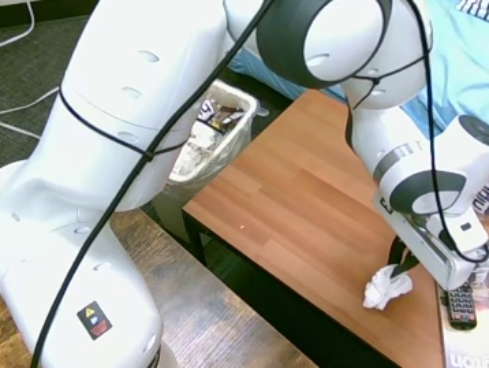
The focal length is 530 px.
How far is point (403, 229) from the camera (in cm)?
86.9
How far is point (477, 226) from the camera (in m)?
0.79
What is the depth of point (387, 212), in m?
0.90
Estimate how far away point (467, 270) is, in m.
0.79
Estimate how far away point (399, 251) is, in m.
0.90
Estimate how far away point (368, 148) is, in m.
0.74
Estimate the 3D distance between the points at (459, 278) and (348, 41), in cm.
55.5
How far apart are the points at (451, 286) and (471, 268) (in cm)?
4.0
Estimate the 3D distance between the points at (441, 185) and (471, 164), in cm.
6.0
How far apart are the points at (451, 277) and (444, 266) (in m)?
0.02
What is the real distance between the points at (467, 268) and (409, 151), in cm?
22.2
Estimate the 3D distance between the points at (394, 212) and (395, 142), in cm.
20.9
